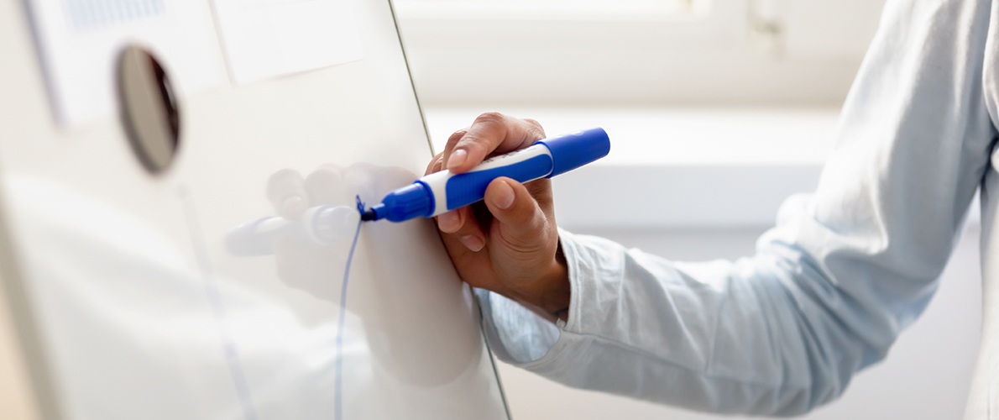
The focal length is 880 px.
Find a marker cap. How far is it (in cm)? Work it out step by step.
Location: (577, 149)
Edge pixels: (551, 157), (609, 138)
Apparent size = √((609 − 551)² + (157 − 138)²) = 61 px
Actual size ≈ 3.3 cm
Depth = focal length × actual size ÷ apparent size = 880 × 3.3 ÷ 61 = 47.6 cm
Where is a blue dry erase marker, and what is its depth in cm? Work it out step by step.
Location: (489, 170)
Edge pixels: (361, 218), (609, 138)
Apparent size = √((609 − 361)² + (218 − 138)²) = 261 px
Actual size ≈ 13.0 cm
Depth = focal length × actual size ÷ apparent size = 880 × 13.0 ÷ 261 = 43.8 cm
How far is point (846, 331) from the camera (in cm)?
67.9
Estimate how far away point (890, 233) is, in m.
0.618
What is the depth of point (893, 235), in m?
0.618
